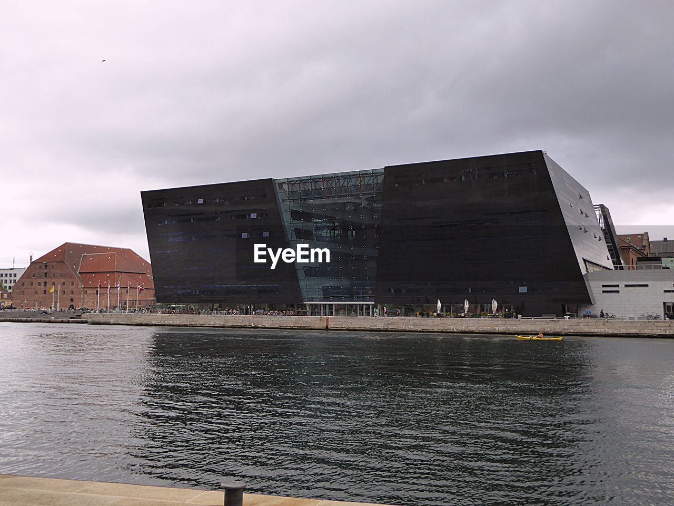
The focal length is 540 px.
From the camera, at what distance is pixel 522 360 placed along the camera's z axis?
41.1 m

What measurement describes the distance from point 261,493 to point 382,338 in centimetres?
5536

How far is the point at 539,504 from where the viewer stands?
12195 millimetres

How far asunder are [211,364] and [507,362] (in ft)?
69.7

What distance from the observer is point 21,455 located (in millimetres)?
15609

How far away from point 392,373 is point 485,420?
13.0 meters

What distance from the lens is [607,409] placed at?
74.5 feet

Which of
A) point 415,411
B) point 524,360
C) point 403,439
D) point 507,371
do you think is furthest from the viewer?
point 524,360

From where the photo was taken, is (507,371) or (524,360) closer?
(507,371)

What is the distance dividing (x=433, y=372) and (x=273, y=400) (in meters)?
13.3

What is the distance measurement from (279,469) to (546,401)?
1482cm

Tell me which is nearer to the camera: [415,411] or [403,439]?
[403,439]

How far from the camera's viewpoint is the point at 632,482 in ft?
45.1

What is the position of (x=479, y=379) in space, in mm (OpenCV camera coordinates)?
(8048, 7129, 30547)

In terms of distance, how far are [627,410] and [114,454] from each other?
1961 cm

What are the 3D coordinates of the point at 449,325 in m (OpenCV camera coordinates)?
(16.37, 10.54, 79.00)

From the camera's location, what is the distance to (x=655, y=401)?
80.3 feet

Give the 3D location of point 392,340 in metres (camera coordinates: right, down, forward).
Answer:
(6.50, 10.29, 64.06)

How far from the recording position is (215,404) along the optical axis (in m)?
23.0

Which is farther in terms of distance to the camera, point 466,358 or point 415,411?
point 466,358

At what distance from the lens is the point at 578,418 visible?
20.9 m

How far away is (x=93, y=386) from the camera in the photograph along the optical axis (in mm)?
28047

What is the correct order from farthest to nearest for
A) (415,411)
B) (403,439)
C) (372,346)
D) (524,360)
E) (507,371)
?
(372,346) → (524,360) → (507,371) → (415,411) → (403,439)
